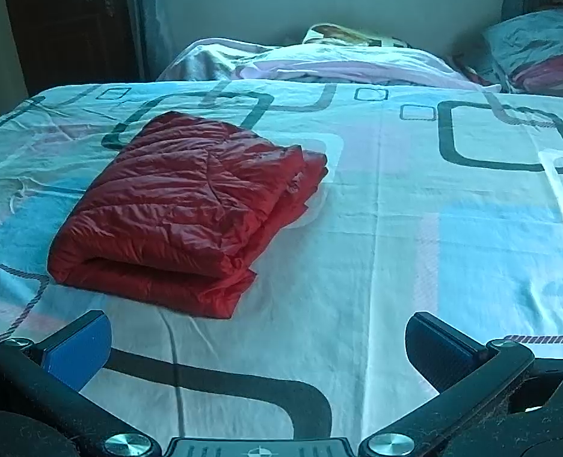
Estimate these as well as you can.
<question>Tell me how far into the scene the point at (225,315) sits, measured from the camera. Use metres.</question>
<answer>0.418 m</answer>
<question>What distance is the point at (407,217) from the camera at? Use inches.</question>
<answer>21.4 in</answer>
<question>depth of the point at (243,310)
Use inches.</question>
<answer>17.1 in</answer>
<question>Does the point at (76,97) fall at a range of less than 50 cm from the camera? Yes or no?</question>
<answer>no</answer>
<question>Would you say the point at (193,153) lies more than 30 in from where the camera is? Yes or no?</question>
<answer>no</answer>
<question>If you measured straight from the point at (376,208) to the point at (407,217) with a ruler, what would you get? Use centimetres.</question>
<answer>4.2 cm</answer>
